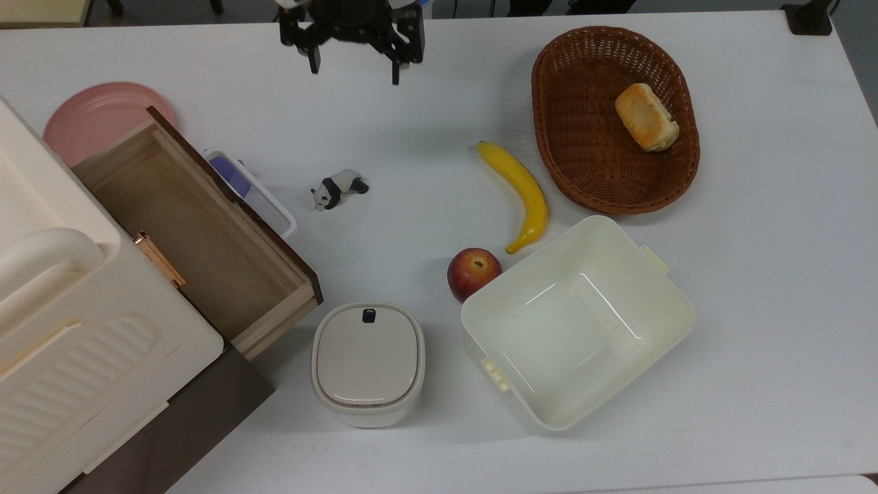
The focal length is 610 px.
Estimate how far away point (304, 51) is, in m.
0.668
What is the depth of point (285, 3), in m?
0.506
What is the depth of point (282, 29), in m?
0.631
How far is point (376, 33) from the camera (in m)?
0.623
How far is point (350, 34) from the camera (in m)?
0.627
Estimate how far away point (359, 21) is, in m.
0.578
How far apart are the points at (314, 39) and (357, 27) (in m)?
0.053
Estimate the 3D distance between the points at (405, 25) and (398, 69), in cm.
7.6
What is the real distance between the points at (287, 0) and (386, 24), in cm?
12.9
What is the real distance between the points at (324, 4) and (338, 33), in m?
0.065
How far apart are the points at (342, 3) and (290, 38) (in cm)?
11.2
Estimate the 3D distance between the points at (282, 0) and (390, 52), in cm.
16.3
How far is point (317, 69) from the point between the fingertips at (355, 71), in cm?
4.3
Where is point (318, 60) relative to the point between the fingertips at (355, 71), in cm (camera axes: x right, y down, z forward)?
-4.2, -1.2, -0.3
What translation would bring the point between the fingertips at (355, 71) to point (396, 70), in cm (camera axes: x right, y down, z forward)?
4.8, 0.7, -2.8
